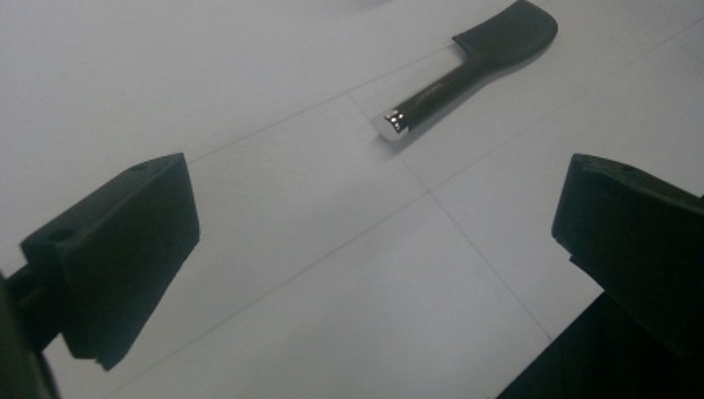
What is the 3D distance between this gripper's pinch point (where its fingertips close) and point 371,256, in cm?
10.5

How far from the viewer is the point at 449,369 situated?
0.605 feet

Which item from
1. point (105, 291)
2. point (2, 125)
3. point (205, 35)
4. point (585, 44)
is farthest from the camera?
point (585, 44)

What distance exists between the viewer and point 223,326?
17.9 centimetres

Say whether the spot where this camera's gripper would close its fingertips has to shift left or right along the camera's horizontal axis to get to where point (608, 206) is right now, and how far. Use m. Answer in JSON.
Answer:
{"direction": "right", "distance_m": 0.050}

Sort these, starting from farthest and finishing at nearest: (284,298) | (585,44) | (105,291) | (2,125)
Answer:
(585,44) > (2,125) > (284,298) > (105,291)

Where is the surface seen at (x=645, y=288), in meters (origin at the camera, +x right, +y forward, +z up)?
(0.058, 0.070, -0.017)

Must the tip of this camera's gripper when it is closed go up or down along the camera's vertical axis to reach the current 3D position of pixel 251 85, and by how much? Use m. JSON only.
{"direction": "up", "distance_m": 0.074}

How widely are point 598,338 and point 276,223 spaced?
194 mm

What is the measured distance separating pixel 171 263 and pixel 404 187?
0.550ft

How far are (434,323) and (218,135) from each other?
0.17 metres

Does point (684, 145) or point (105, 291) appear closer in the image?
point (105, 291)

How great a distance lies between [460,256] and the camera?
212 mm

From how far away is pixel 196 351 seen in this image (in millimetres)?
173

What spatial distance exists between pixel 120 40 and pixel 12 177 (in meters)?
0.12

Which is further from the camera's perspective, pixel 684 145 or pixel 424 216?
pixel 684 145

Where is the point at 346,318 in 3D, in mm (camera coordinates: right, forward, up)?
(-3, 189, -62)

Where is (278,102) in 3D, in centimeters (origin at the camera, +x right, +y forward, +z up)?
(-5.0, 24.5, 6.6)

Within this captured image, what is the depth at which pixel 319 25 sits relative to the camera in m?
0.28

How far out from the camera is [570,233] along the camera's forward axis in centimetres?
8.6

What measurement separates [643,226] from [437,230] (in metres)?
0.15

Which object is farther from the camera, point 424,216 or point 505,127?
point 505,127

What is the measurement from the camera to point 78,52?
0.24m

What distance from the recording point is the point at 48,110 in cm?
22.0

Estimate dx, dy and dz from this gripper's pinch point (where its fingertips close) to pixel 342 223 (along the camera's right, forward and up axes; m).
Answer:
(-0.010, 0.104, -0.019)

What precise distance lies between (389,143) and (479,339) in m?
0.13

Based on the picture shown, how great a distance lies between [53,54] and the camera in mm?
239
